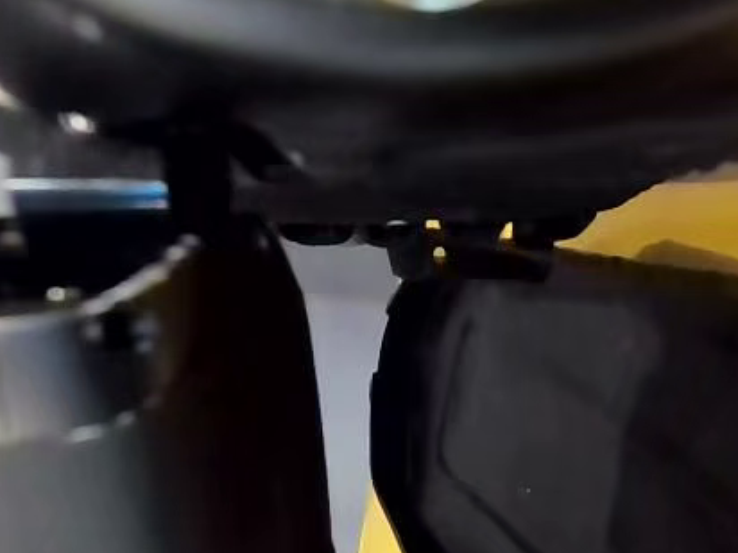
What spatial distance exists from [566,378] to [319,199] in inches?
5.09

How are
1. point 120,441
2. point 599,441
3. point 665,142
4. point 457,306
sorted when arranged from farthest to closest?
1. point 457,306
2. point 599,441
3. point 665,142
4. point 120,441

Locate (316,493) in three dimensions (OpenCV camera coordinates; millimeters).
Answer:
(-6, 26, 63)

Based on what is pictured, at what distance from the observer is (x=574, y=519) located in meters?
0.156

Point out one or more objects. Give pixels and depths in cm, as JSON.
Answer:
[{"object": "housing", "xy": [642, 480], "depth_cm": 13.8}]

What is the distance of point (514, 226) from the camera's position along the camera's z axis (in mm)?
110

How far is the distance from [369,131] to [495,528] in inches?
6.62

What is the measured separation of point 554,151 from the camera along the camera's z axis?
0.062 metres

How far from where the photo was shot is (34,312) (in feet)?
0.125

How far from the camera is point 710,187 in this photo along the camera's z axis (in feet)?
0.456

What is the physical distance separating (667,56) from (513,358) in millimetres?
155

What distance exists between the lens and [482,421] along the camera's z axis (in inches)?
8.01

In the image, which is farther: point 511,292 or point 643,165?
point 511,292

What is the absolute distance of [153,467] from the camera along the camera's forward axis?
0.042 metres

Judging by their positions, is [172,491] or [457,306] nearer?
[172,491]

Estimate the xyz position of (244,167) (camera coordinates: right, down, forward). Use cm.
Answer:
(-1.4, -1.2, 6.3)

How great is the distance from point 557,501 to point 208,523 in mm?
149

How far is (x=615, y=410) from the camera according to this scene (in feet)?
0.498
